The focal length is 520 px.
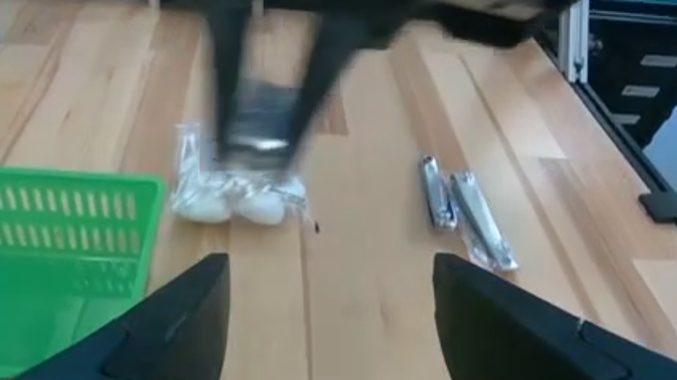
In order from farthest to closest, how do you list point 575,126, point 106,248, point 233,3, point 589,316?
point 575,126 → point 589,316 → point 106,248 → point 233,3

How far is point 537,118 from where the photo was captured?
18.50 inches

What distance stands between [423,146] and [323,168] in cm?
8.9

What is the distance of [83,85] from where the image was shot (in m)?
0.41

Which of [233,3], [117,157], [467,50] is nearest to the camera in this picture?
[233,3]

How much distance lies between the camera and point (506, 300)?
8.5cm

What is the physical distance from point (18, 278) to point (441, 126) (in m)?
0.33

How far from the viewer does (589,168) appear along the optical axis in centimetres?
42.8

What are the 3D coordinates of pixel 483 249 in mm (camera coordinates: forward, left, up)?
(342, -92, -38)

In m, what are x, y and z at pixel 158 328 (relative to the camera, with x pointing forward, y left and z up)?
(0.069, 0.025, -0.019)

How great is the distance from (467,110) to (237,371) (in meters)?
0.31

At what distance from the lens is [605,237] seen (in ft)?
1.22

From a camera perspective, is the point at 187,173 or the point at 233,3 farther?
the point at 187,173

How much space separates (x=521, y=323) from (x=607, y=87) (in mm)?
673

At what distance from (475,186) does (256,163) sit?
9.76 inches

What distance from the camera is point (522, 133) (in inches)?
17.70

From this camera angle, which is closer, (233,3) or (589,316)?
(233,3)

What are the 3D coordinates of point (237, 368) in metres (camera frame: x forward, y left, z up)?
(0.259, 0.052, -0.090)

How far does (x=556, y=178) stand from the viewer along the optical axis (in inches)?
16.24

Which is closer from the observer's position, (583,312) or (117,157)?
(583,312)

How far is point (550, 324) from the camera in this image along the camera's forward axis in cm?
7.7

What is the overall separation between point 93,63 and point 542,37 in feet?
1.52

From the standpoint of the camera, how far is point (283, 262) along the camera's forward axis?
1.020 ft
